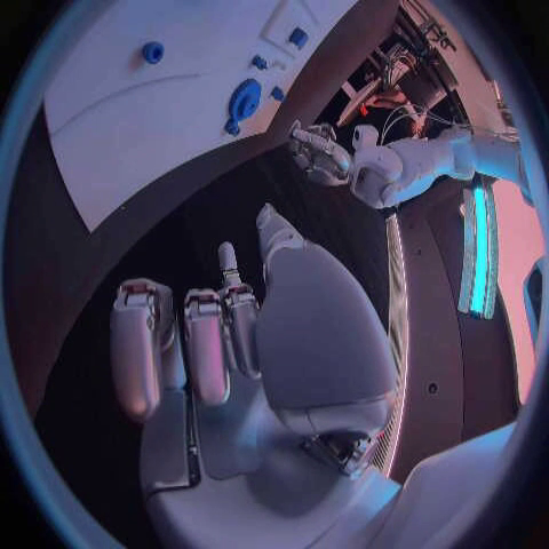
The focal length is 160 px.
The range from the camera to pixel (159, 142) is 128 millimeters.
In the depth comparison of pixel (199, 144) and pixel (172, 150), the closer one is pixel (172, 150).
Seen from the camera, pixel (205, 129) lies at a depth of 177 millimeters.
